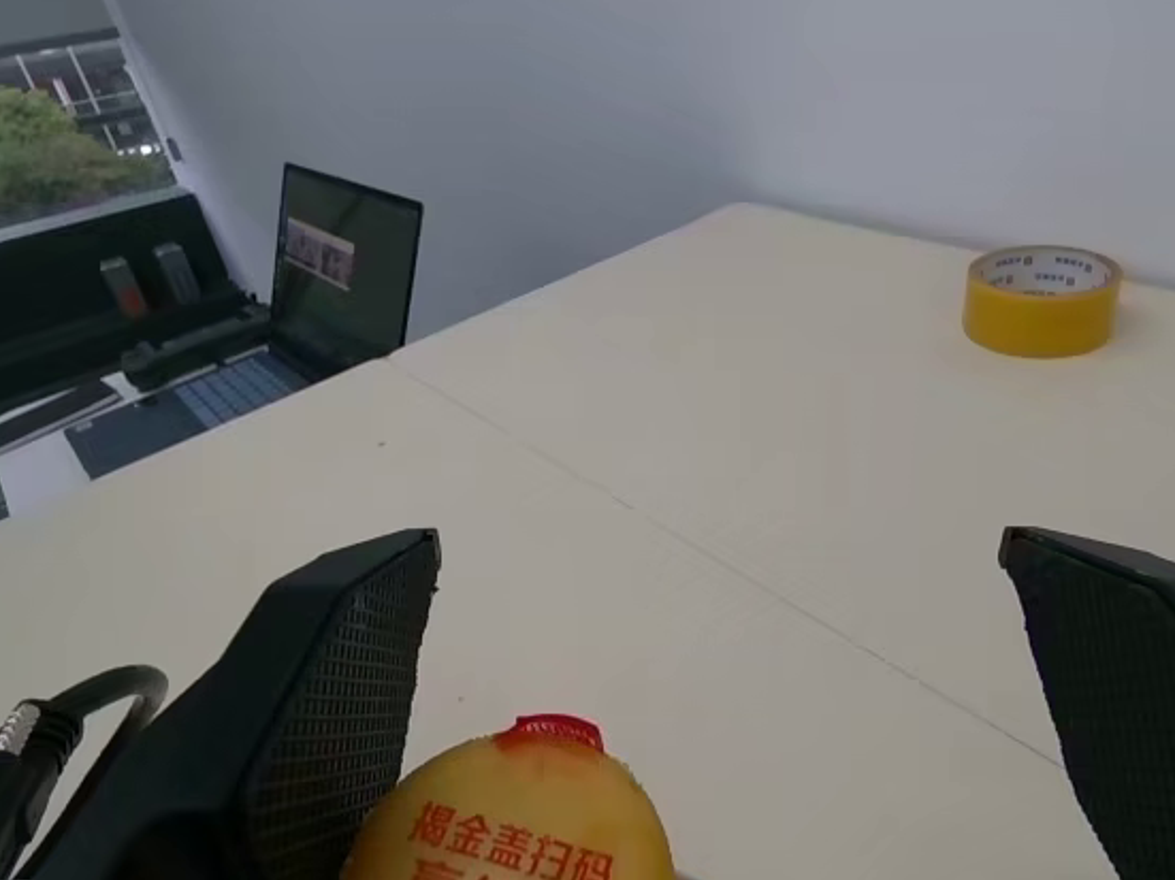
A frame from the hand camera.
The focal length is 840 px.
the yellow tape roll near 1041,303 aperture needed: 83 mm
